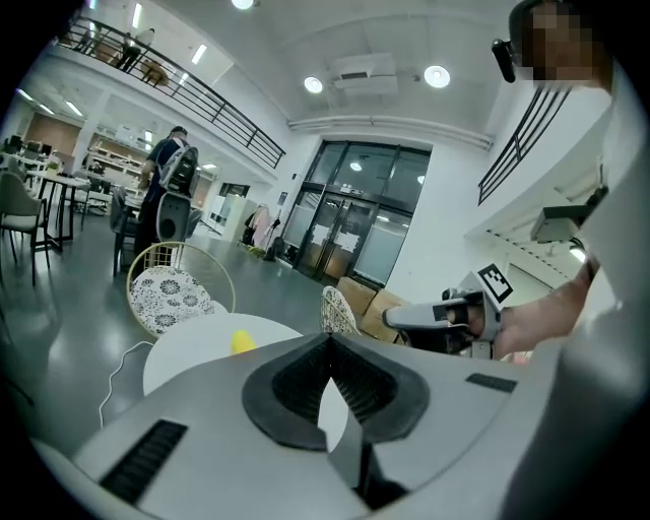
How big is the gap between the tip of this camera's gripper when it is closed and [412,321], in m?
0.12

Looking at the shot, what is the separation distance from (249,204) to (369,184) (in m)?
3.77

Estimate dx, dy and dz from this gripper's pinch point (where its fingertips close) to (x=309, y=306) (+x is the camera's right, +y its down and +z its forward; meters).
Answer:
(-0.306, 0.754, 2.400)

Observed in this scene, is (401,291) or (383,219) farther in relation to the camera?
(383,219)

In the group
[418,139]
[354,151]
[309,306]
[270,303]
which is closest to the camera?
[270,303]

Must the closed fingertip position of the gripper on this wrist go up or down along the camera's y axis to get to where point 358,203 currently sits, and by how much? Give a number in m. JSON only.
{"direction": "up", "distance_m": 1.565}

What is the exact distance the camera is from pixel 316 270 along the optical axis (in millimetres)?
4272

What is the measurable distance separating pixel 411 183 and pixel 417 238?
159.3 centimetres

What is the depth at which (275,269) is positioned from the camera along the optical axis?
375.0 cm

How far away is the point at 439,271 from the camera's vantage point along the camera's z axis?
2.77m

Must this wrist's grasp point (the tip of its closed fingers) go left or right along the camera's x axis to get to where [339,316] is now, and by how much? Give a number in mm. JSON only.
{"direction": "right", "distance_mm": 59}

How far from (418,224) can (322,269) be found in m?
2.65

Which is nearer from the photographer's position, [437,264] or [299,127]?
[437,264]

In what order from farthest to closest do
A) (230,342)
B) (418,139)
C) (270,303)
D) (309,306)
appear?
(418,139), (309,306), (270,303), (230,342)

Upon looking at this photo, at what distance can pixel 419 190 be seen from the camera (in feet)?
11.03

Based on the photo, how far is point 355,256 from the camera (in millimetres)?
3903

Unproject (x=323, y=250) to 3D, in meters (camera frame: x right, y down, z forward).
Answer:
(-0.097, -0.225, 4.266)

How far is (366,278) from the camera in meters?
3.73

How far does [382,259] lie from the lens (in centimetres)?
363.6

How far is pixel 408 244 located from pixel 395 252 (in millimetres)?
451

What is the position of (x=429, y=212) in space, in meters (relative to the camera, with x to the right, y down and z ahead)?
(2.238, -1.003, 2.940)

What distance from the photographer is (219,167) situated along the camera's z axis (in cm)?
417.2

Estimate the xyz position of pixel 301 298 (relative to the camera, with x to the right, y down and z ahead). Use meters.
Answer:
(-0.466, 0.719, 2.703)

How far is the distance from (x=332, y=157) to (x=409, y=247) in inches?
146.39

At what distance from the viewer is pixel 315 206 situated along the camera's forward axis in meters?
4.58

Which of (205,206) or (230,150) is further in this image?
(205,206)

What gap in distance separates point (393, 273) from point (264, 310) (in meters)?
2.68
